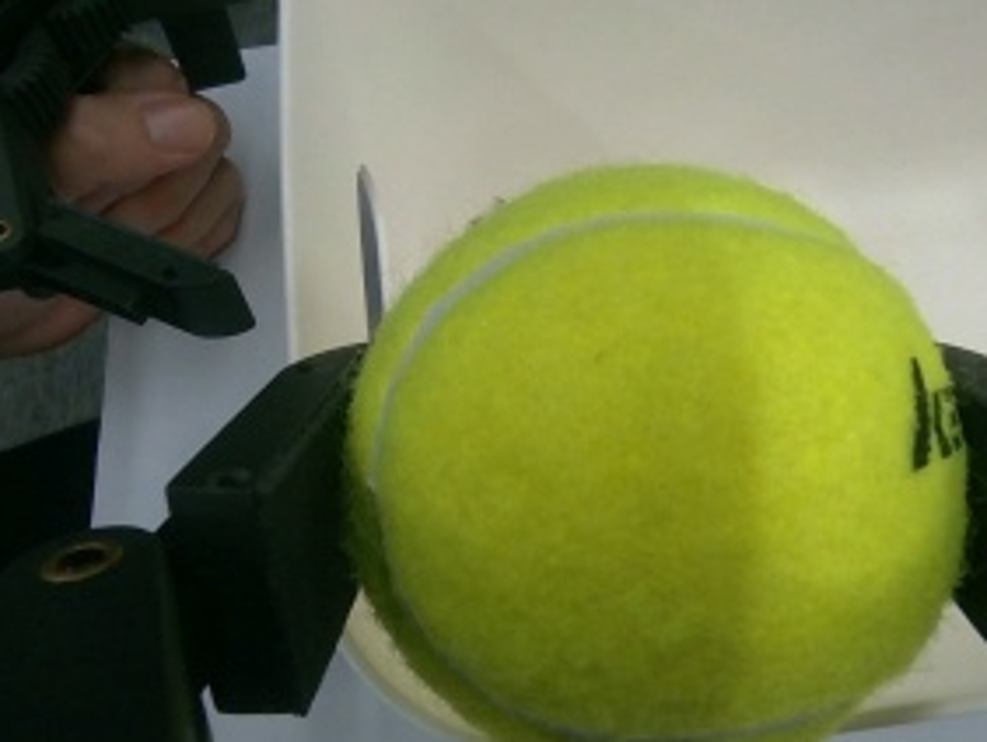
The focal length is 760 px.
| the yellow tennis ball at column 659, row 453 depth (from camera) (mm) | 72 |
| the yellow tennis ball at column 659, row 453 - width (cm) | 6.4 |
